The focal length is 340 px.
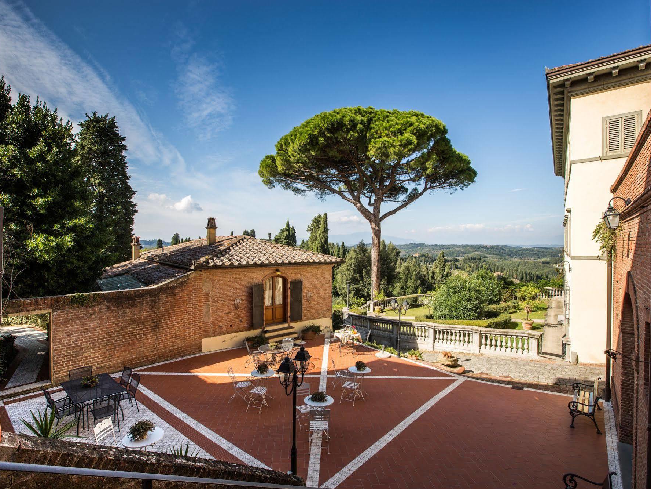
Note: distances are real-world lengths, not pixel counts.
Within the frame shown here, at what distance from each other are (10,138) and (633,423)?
1591 centimetres

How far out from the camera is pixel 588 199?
477 inches

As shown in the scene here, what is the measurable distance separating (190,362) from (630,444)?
1211 centimetres

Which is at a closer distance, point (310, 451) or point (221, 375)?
point (310, 451)

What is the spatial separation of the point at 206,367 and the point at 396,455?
7.35 meters

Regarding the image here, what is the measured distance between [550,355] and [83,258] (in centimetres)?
1695

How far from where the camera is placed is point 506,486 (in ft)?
19.0

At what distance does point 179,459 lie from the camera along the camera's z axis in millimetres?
2952

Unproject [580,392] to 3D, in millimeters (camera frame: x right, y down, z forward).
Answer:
(6534, 3782, 8641)

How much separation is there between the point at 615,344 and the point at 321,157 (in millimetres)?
16289

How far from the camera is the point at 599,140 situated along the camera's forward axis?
39.3 ft

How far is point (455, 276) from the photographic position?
19.8m

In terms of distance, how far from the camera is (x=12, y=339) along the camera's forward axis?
12.1m

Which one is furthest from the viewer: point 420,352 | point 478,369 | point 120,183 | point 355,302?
point 355,302

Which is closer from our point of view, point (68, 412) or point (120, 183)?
point (68, 412)

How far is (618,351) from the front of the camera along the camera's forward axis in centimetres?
714

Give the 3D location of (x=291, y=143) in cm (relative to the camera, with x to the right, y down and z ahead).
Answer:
(-196, -595, 2026)

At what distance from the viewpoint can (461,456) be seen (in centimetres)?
668

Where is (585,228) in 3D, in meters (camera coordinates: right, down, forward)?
(9.38, -0.59, 12.15)

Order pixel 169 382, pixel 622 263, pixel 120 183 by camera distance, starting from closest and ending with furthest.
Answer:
1. pixel 622 263
2. pixel 169 382
3. pixel 120 183

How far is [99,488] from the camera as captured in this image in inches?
94.9

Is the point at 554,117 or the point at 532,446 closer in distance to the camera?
the point at 532,446

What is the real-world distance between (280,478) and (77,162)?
11.8m
